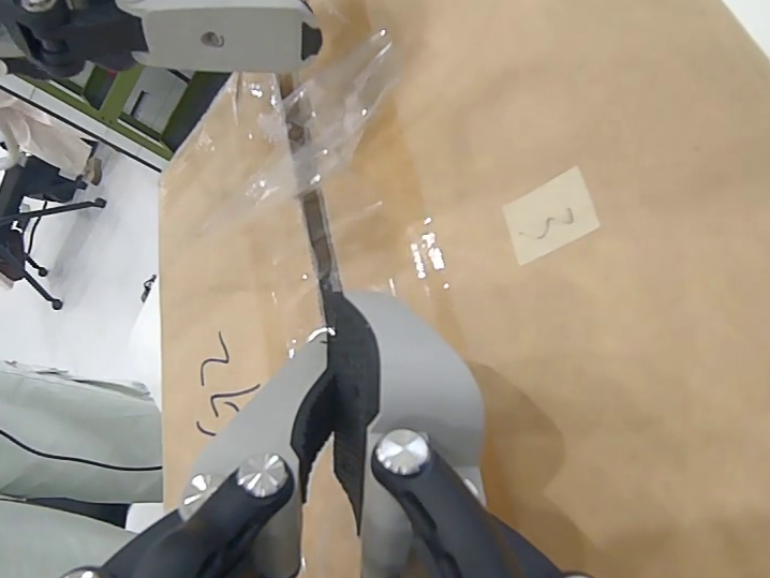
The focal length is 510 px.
Find the true width of the small paper label located at 558,211.
Answer: 2.0 cm.
How far off is the cardboard box from whoever took this picture?
[a] 8.9 cm
[b] 5.7 cm
Answer: [a] 8.9 cm
